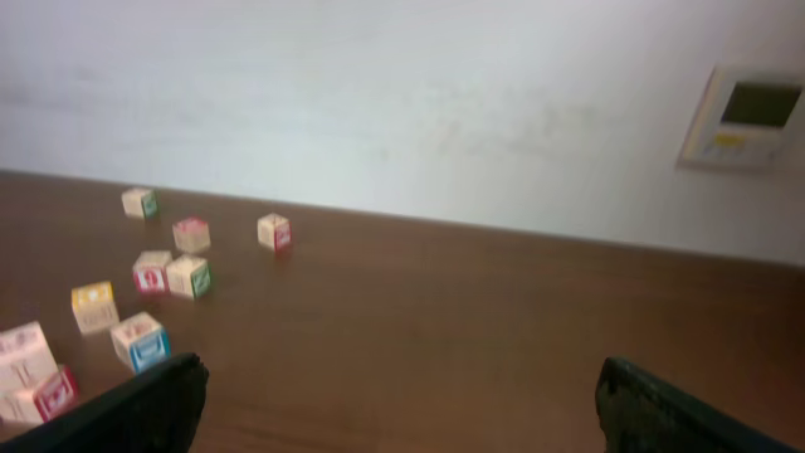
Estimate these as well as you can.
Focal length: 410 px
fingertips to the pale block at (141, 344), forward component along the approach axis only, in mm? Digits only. 188
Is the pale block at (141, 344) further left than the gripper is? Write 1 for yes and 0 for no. 1
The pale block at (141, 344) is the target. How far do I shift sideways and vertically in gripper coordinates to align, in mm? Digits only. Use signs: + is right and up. (-213, -156)
